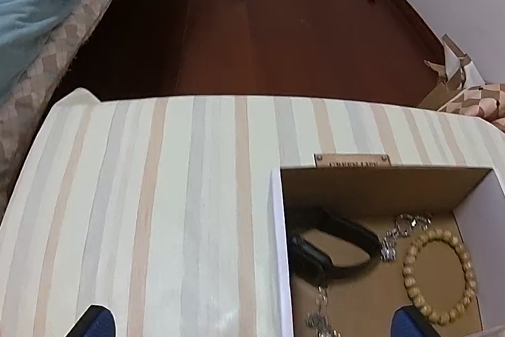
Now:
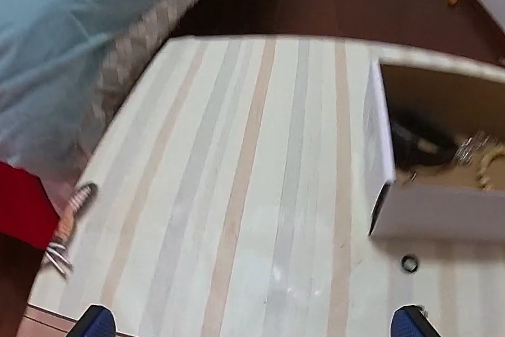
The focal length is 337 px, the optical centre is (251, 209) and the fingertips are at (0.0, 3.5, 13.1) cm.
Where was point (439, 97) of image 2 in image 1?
[355, 189]
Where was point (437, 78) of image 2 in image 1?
[352, 173]
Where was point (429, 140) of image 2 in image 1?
[346, 240]
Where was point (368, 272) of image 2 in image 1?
out of view
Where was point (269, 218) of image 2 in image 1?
out of view
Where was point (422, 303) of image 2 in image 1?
out of view
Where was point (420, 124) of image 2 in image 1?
[334, 222]
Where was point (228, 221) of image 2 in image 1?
out of view
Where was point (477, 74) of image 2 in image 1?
[406, 167]
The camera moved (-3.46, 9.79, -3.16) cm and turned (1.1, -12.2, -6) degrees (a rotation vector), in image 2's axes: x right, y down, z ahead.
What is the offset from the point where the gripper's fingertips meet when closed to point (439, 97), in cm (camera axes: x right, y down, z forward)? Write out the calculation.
Match in image 1: (355, 189)
Lens distortion: too large to triangulate
Depth by eye ≈ 24.3 cm
Right of the camera ≈ 16.0 cm
Down from the camera ≈ -9.5 cm
Offset = (right, down, depth) - fingertips = (16.0, -9.5, 24.3) - (0.0, 3.5, 13.1) = (16.0, -13.0, 11.2) cm
If I closed now, would that point be between the fingertips? no
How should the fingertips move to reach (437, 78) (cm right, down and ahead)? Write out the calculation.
Match in image 1: (352, 173)
Lens distortion: too large to triangulate
Depth by eye ≈ 22.7 cm
Right of the camera ≈ 15.1 cm
Down from the camera ≈ -10.6 cm
Offset = (right, down, depth) - fingertips = (15.1, -10.6, 22.7) - (0.0, 3.5, 13.1) = (15.1, -14.1, 9.6) cm
If I closed now, would that point be between the fingertips? no
